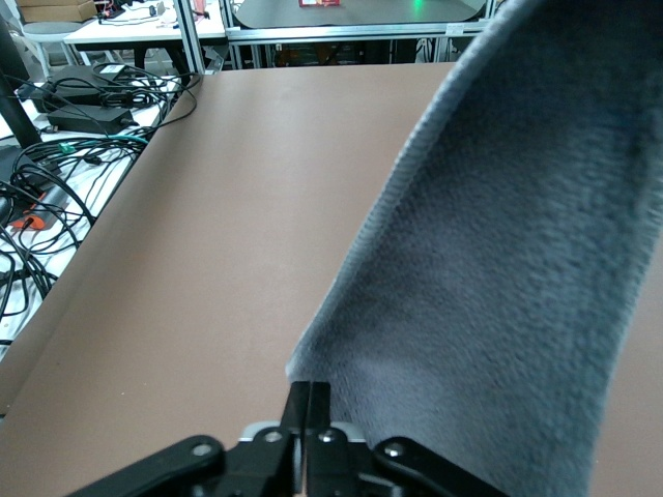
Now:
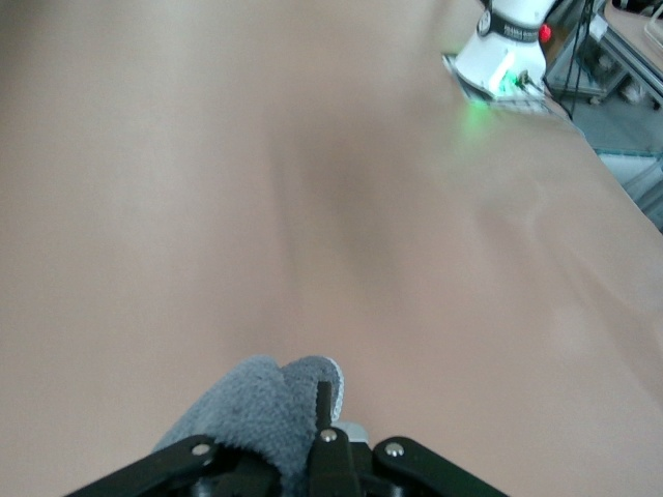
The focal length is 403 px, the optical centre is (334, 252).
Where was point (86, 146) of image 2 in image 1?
[214, 288]
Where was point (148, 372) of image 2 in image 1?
out of view
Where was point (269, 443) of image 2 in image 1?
on the gripper
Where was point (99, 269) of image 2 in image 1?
[225, 431]
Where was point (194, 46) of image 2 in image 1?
[308, 173]
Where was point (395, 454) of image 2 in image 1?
on the gripper
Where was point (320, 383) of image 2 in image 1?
on the gripper
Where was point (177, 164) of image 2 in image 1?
[300, 297]
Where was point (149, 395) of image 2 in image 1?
out of view
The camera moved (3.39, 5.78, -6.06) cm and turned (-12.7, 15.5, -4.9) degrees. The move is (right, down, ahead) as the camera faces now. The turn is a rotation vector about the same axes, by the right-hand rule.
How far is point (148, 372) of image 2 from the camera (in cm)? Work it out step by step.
Match in image 1: out of view, so can't triangulate
Depth by eye ≈ 39.2 cm
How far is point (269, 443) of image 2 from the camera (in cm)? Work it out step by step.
Match in image 1: it moves with the camera, so can't triangulate
Depth by eye ≈ 11.2 cm
